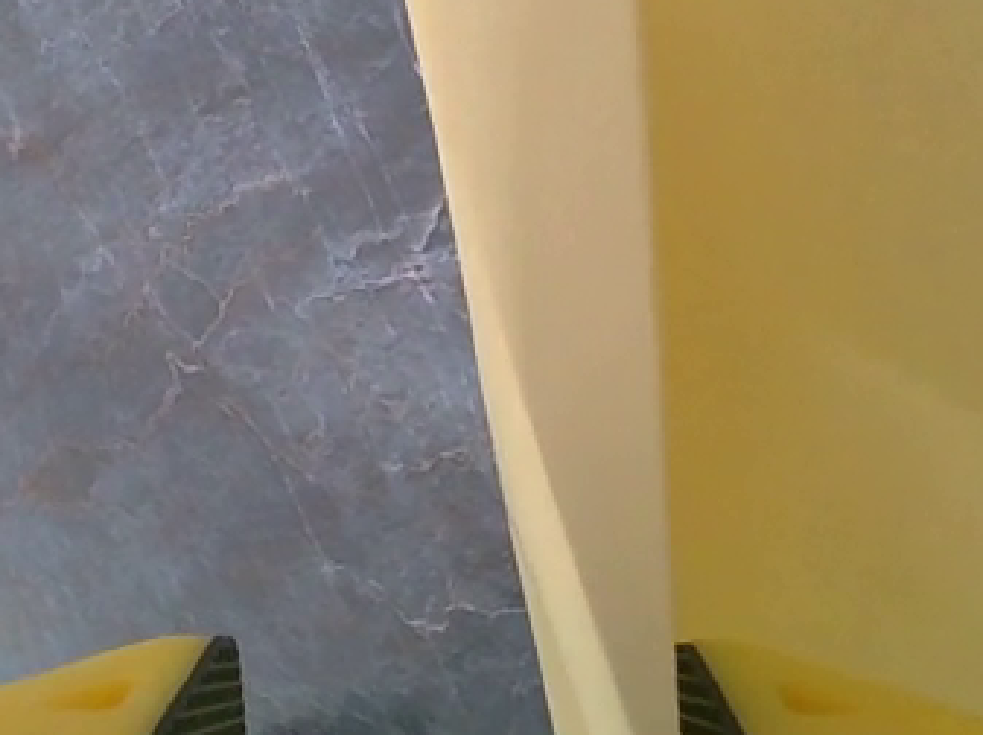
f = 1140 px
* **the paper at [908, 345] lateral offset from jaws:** Right: 2 inches.
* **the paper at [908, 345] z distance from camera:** 5 inches.
